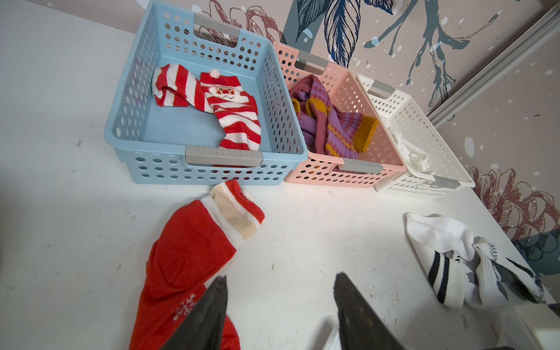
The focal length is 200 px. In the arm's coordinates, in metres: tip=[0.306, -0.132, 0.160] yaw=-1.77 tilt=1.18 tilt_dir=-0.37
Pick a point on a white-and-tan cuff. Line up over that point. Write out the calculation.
White-and-tan cuff: at (234, 212)
Spot straight below the gripper: (223, 313)
Gap right in the picture ≈ -0.004 m
Gap up in the picture ≈ 0.102 m
Picture right, in the arm's axes = (cos(yaw), sin(yaw)) = (cos(-1.77), sin(-1.77)) = (-0.198, -0.980)
Picture up, in the arm's axes = (-sin(yaw), cos(yaw)) = (0.980, -0.198)
Move = gap right * picture right + gap up * picture up = -0.004 * (-0.198, -0.980) + 0.102 * (0.980, -0.198) = (0.101, -0.016) m
New position = tip + move = (0.306, -0.132) + (0.101, -0.016) = (0.407, -0.148) m
Distance to move = sqrt(0.101^2 + (-0.016)^2) = 0.102 m
Lined up to begin with (within 0.02 m)? 0.102 >= 0.02, so no
